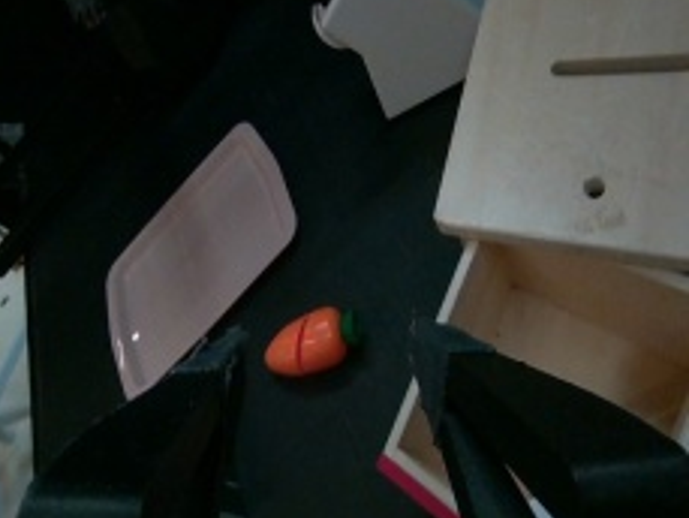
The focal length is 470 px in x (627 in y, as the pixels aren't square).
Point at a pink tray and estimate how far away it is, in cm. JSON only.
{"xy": [197, 257], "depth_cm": 48.9}
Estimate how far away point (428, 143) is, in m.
0.401
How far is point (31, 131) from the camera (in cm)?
75.9
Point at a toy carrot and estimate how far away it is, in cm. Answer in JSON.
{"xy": [311, 344], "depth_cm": 35.5}
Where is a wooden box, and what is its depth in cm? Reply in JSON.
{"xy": [588, 115], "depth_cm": 22.8}
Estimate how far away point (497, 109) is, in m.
0.252
